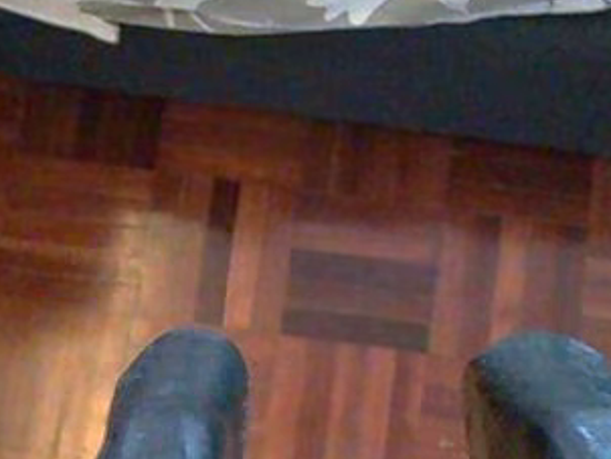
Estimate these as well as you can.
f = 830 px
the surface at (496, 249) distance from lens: 0.741 m
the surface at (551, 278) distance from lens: 0.737 m
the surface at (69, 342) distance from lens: 0.715 m
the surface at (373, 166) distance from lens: 0.758 m
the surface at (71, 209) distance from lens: 0.747 m
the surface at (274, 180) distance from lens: 0.753 m
